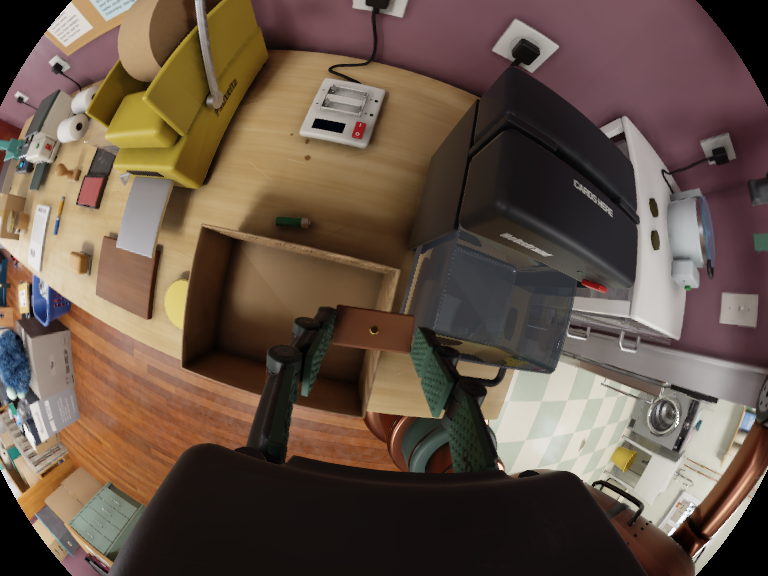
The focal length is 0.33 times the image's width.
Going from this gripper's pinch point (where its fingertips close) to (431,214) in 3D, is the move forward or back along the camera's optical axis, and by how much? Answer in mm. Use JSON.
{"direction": "forward", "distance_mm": 122}

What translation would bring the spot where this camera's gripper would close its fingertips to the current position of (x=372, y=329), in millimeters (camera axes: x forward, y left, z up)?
(18, 2, 8)

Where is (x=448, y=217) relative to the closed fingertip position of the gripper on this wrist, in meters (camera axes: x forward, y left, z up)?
(0.061, -0.066, 0.103)

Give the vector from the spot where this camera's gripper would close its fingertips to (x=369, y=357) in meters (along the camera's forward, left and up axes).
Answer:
(0.158, 0.013, -0.053)

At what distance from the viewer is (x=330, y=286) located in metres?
0.36

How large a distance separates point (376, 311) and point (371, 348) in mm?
28

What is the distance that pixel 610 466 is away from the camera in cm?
169.5

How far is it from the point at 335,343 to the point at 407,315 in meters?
0.06

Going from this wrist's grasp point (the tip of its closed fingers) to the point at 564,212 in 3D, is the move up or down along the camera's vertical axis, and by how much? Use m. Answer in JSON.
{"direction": "up", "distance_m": 0.093}

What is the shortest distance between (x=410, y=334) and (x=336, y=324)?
0.06 m

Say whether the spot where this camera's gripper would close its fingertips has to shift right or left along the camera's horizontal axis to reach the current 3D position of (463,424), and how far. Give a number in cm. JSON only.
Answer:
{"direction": "right", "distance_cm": 4.0}

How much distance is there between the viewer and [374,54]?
1.073ft

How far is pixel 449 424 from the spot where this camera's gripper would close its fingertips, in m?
0.07

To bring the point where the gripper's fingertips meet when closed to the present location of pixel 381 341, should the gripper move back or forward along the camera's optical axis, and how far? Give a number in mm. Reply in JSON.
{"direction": "forward", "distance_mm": 20}

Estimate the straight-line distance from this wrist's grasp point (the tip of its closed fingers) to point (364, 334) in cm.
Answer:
2.1

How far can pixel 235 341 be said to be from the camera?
339 mm

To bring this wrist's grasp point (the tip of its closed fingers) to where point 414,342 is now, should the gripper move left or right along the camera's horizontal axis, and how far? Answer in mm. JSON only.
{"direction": "right", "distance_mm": 29}

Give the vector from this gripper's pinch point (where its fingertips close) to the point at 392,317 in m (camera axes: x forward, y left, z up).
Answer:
(0.024, -0.012, 0.016)

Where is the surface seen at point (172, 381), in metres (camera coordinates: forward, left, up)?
(1.018, 1.182, -0.522)

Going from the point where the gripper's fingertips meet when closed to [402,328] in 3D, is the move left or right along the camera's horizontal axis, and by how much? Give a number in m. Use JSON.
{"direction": "right", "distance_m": 0.020}
